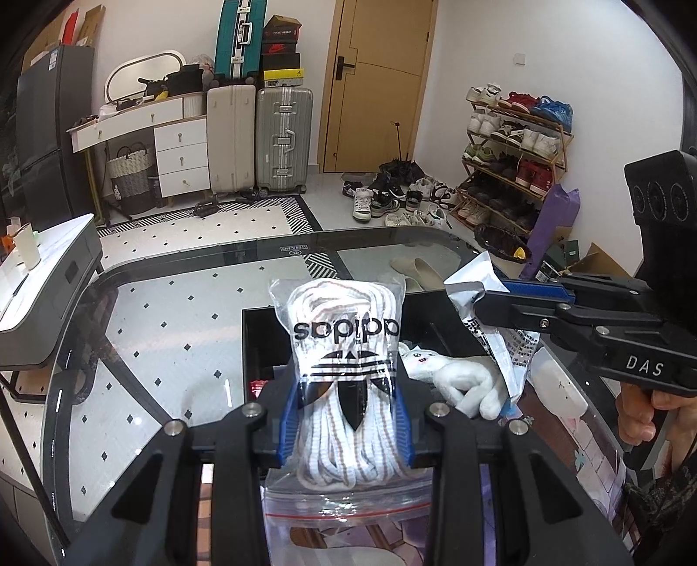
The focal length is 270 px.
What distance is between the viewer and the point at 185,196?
1.479m

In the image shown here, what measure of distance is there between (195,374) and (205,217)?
1417mm

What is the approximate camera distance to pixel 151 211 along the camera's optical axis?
1385 millimetres

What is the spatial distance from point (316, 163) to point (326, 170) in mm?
118

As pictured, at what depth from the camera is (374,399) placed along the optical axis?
0.093 meters

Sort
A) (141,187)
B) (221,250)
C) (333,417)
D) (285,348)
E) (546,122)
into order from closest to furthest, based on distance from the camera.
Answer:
(333,417)
(285,348)
(221,250)
(546,122)
(141,187)

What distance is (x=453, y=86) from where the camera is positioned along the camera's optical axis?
1583 millimetres

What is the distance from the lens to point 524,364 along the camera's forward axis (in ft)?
0.386

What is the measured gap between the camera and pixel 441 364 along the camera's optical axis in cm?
16.8

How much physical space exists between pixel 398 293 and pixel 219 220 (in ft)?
4.782

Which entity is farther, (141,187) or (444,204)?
(444,204)

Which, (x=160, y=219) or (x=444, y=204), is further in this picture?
(x=444, y=204)

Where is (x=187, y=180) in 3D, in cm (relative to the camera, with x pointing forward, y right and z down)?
(136.0, -100.4, -68.6)

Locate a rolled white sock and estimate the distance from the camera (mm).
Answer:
(458, 383), 150 mm

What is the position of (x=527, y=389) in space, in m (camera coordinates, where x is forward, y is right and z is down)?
(0.230, 0.198, 0.109)

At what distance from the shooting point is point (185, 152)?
4.075 ft

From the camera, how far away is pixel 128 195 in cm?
126.2

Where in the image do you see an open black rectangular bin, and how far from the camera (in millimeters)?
[261, 344], 194 millimeters

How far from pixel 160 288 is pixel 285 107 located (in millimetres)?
1452

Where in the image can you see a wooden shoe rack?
(514,152)

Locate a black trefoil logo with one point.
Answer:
(344,370)
